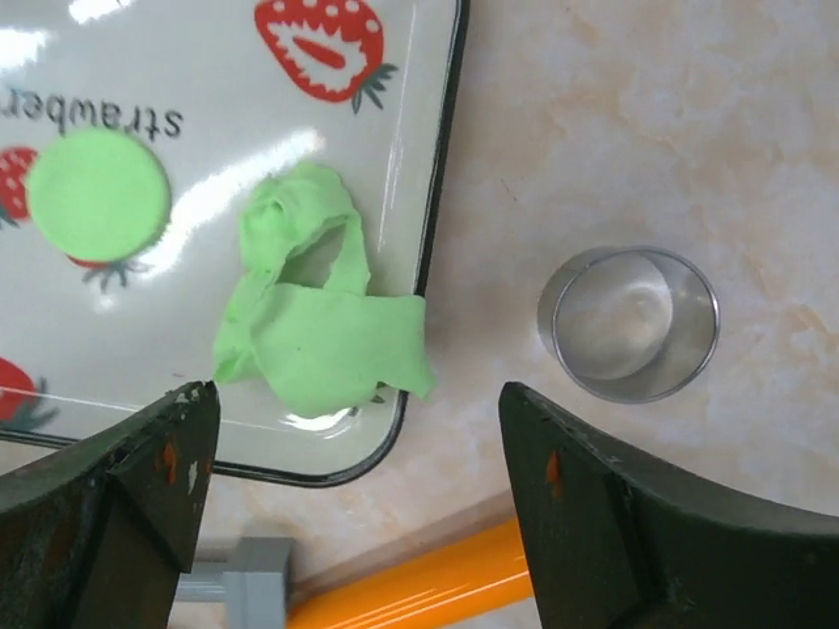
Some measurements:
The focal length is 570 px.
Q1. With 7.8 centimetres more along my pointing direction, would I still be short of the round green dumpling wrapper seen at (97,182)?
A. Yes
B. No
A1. A

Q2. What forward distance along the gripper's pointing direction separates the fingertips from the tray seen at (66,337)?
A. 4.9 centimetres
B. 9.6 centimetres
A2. B

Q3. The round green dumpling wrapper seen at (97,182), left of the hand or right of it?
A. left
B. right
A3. A

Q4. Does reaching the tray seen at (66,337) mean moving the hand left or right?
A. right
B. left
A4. B

